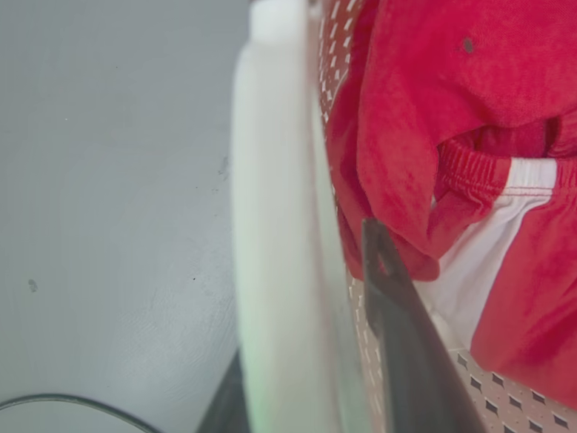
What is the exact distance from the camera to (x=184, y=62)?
22.8 cm

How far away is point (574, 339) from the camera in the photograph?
0.598 feet

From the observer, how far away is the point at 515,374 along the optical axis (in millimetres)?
198

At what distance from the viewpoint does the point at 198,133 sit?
230 millimetres

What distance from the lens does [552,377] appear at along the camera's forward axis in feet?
0.614

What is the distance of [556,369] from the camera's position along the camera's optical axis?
0.186m

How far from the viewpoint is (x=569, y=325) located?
0.187 m

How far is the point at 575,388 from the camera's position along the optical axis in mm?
182

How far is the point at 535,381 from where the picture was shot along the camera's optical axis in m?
0.192

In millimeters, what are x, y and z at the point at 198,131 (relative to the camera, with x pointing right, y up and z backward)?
(-54, 52, -230)
